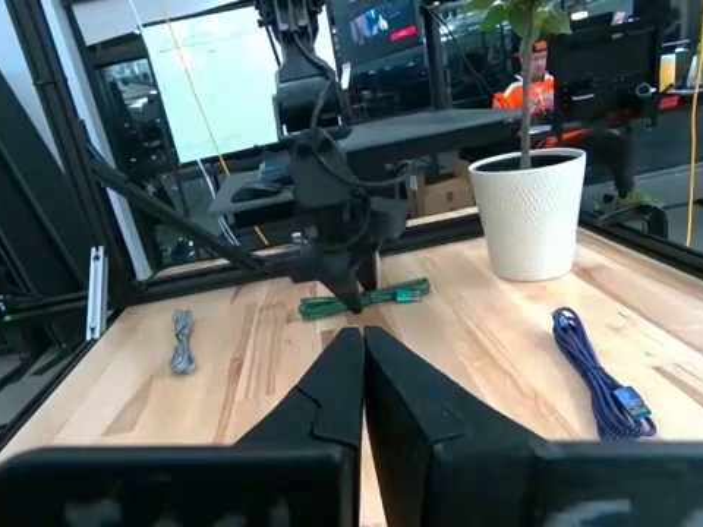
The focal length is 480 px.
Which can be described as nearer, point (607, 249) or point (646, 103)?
point (607, 249)

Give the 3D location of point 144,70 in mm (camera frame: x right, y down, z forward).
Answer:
(-1457, -1353, 3238)

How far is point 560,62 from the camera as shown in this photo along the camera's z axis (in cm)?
211.8

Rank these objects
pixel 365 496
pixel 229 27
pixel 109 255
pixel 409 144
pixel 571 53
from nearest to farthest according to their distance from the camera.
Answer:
pixel 365 496 < pixel 109 255 < pixel 409 144 < pixel 571 53 < pixel 229 27

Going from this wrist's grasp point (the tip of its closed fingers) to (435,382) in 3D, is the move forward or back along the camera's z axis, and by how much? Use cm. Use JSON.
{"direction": "back", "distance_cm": 3.3}

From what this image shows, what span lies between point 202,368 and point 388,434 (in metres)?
0.470

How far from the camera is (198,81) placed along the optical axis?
3.044 m

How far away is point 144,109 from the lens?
10.881 feet

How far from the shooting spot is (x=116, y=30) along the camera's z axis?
311.9cm

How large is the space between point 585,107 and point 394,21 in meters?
1.412

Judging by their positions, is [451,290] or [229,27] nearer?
[451,290]

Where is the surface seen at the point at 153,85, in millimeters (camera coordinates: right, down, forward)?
(-1376, -1232, 3199)

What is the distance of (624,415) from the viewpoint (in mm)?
328

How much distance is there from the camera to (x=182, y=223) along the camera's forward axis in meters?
0.737

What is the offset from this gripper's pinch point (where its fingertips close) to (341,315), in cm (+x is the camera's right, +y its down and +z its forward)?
(-1.6, 4.4, 46.6)

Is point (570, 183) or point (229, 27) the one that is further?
point (229, 27)

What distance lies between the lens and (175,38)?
116.33 inches

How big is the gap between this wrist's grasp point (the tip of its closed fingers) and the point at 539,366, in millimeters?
351

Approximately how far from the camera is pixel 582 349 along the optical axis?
40.6 cm

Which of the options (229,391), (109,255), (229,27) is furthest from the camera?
(229,27)

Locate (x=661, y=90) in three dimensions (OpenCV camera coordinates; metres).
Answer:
(1.434, -0.806, 2.283)

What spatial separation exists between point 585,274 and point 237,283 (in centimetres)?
48.6

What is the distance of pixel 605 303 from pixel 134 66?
11.672 feet

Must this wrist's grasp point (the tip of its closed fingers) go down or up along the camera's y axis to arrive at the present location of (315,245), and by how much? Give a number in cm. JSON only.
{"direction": "up", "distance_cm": 3.8}

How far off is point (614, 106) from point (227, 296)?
2196mm

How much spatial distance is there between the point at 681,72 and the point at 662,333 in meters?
2.625

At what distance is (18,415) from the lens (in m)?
0.474
